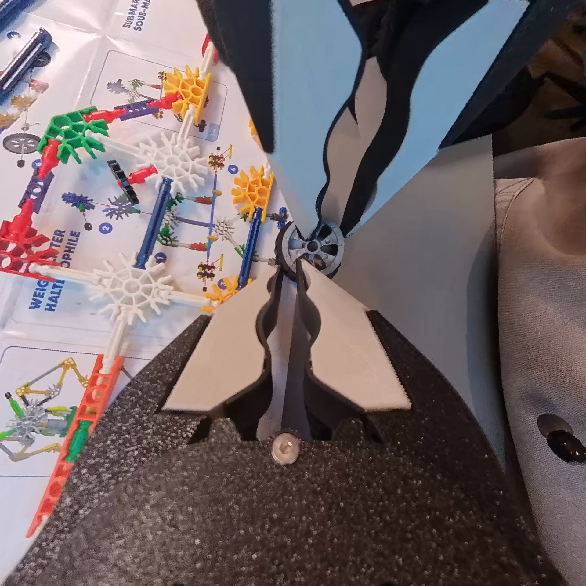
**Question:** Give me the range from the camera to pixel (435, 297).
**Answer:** Maybe 0.18 meters.

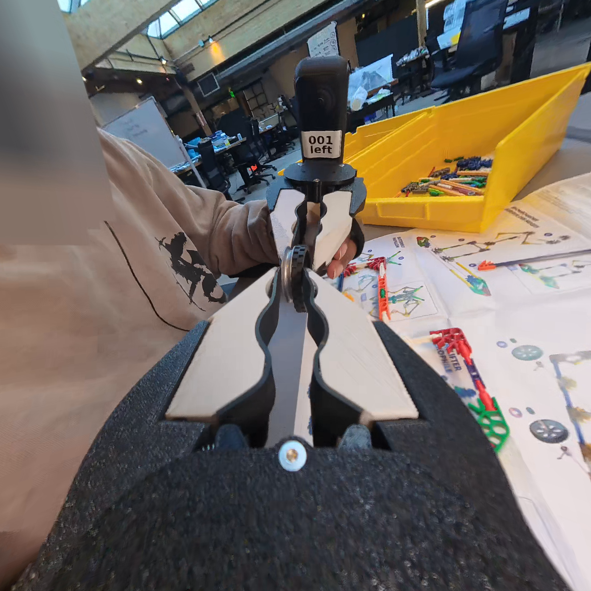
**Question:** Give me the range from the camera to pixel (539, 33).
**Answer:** Maybe 3.91 meters.

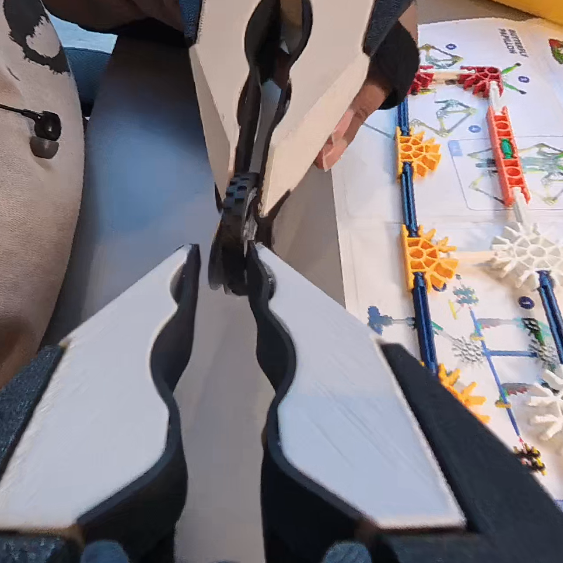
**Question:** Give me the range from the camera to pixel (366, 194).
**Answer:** Maybe 0.27 meters.

